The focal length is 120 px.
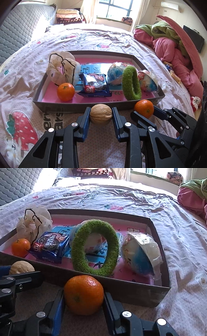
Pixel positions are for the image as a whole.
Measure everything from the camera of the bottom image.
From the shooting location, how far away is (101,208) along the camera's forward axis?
1.355 ft

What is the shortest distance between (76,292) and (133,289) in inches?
2.33

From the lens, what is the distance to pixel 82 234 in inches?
5.49

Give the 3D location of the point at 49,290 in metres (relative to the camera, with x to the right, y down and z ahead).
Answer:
(-0.068, 0.050, 0.136)

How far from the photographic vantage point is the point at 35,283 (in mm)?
109

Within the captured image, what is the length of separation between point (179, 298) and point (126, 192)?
641 millimetres

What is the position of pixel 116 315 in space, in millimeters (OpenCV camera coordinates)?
(10, 43, 74)

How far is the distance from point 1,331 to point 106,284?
104 millimetres

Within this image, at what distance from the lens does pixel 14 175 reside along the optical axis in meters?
0.59

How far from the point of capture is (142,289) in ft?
0.37

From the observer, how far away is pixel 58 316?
7.2 centimetres

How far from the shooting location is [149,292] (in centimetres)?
11.4

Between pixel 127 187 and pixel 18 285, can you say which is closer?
pixel 18 285

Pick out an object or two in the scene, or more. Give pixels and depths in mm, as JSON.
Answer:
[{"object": "tangerine", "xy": [83, 294], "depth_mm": 93}]

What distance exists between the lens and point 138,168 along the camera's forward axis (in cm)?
258.8

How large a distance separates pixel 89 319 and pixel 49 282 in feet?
0.24

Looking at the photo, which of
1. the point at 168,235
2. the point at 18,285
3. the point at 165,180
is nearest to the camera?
the point at 18,285

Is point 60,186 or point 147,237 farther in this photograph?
point 60,186
